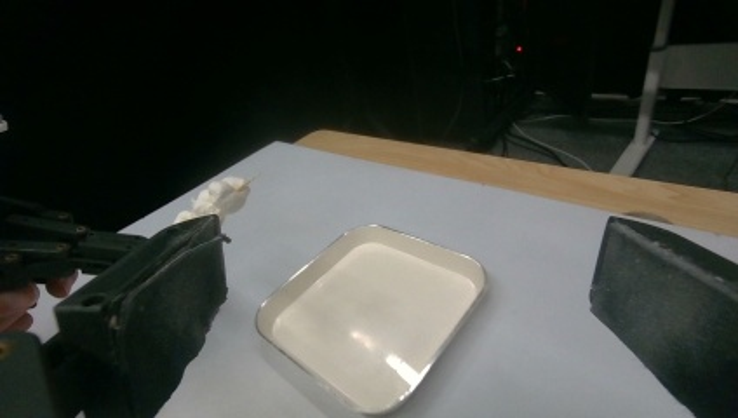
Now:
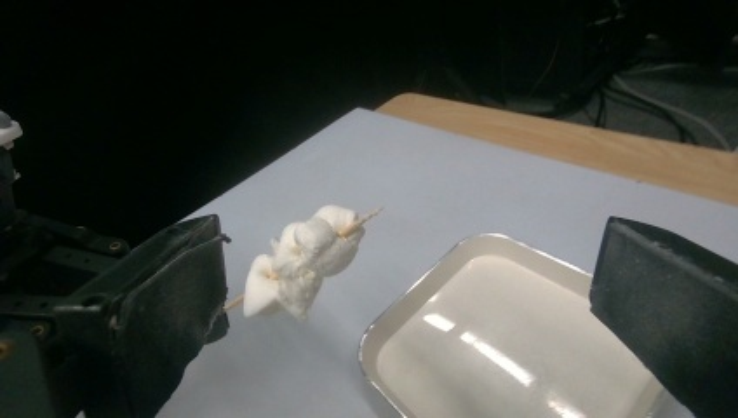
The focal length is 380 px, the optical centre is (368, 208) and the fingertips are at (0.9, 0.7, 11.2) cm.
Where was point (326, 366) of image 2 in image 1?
[230, 326]
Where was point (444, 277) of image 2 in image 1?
[332, 261]
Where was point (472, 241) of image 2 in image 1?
[355, 231]
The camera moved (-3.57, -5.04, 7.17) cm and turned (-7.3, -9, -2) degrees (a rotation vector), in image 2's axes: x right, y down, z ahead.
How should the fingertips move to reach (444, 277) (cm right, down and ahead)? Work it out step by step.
In image 1: (332, 261)
Lens distortion: small
Corrected for the turn = (332, 261) rotated by (7.3, 9, 2) degrees = (391, 212)
Parallax in y = 212 - 277 = -65 px
Pixels from centre = 212 - 208 = 4 px
Depth = (focal length * move down - pixels from centre * move ahead) / parallax = (380 * (-5.04) - 4 * 7.17) / (-65) = (-1915.2 - 28.68) / (-65) = -1943.88 / (-65) = 29.9 cm
Right of the camera = (x - centre x) * depth / focal length = (444 - 368) * 29.9 / 380 = 6.0 cm
Down from the camera = (y - centre y) * depth / focal length = (277 - 208) * 29.9 / 380 = 5.4 cm
Offset = (right, down, depth) - fingertips = (6.0, 5.4, 29.9) - (0.9, 0.7, 11.2) = (5.1, 4.7, 18.7) cm
Between the fingers? no
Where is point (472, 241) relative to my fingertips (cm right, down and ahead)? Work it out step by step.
In image 1: (355, 231)
Lens distortion: small
Corrected for the turn = (355, 231) rotated by (7.3, 9, 2) degrees = (415, 183)
Parallax in y = 183 - 241 = -58 px
Pixels from centre = 183 - 208 = -25 px
Depth = (focal length * move down - pixels from centre * move ahead) / parallax = (380 * (-5.04) - (-25) * 7.17) / (-58) = (-1915.2 - (-179.25)) / (-58) = -1735.95 / (-58) = 29.9 cm
Right of the camera = (x - centre x) * depth / focal length = (472 - 368) * 29.9 / 380 = 8.2 cm
Down from the camera = (y - centre y) * depth / focal length = (241 - 208) * 29.9 / 380 = 2.6 cm
Offset = (right, down, depth) - fingertips = (8.2, 2.6, 29.9) - (0.9, 0.7, 11.2) = (7.3, 1.9, 18.7) cm
Between the fingers? no
